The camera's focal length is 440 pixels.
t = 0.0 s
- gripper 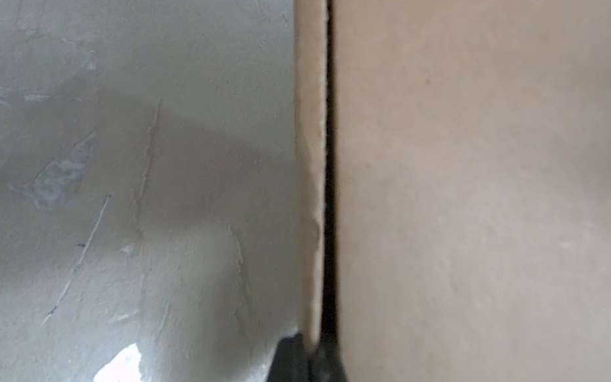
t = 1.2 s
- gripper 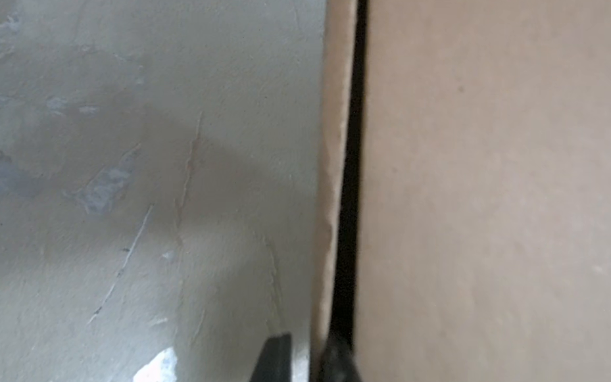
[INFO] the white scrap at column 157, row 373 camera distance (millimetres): 183
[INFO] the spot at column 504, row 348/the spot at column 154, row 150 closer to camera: spot at column 504, row 348
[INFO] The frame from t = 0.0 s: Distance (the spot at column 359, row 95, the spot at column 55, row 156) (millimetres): 126
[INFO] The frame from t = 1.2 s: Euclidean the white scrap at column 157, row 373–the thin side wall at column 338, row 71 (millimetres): 147
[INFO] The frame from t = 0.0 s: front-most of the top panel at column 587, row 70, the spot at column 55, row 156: top panel at column 587, row 70
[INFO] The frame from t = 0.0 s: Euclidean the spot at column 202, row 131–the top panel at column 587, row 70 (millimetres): 140
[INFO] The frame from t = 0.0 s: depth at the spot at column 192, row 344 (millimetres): 187
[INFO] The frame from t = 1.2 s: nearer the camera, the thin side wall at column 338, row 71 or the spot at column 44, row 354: thin side wall at column 338, row 71
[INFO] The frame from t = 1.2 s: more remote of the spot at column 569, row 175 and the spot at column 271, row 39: spot at column 271, row 39
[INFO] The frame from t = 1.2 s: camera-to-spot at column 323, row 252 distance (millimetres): 89
